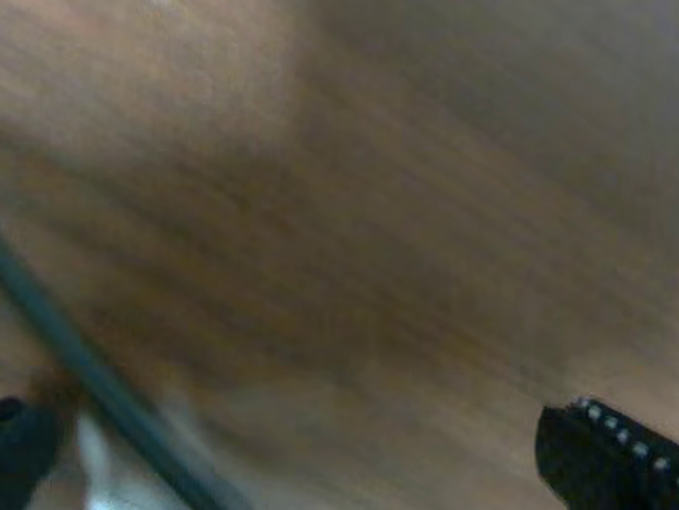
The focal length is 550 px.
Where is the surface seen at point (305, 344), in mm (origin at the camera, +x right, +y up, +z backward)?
(-7, -18, -109)

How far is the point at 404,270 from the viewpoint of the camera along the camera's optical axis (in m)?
0.111

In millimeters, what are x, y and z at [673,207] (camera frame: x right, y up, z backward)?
(72, 10, -123)

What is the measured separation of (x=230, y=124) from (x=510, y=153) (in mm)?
57

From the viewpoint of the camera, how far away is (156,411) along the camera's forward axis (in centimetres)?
10.4

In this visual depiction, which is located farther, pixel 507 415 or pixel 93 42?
pixel 507 415

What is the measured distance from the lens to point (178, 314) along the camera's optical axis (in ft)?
0.337

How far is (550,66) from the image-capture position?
0.113 meters

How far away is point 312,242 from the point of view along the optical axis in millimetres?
106

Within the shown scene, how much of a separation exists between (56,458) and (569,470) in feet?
0.286

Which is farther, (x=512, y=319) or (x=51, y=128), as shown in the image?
(x=512, y=319)

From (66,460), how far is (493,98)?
4.32 inches

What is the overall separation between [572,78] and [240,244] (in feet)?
0.248

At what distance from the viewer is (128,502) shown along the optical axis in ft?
0.345

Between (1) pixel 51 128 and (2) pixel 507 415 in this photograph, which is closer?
(1) pixel 51 128

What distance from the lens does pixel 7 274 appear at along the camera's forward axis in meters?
0.094

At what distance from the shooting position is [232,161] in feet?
0.332

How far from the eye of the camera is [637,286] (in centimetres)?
12.3

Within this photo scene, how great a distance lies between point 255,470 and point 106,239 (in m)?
0.055

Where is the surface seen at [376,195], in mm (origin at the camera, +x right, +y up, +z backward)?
(7, 12, -108)

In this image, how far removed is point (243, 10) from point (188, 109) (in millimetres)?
21
